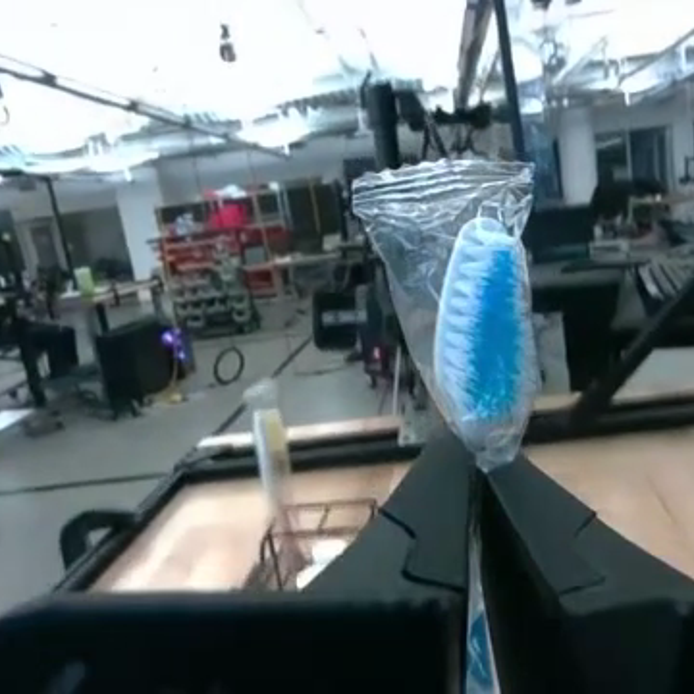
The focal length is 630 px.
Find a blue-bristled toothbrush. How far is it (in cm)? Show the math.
Position in the image: (484, 326)
Endpoints: (434, 348), (533, 338)
Apparent size = √((533 − 434)² + (348 − 338)²) = 100 px
Real size ≈ 1.7 cm
Distance from the camera = focal length × real size ÷ apparent size = 630 × 1.7 ÷ 100 = 10.7 cm
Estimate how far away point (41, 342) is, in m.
3.957
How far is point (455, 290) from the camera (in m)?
0.107
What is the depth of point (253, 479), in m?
0.895
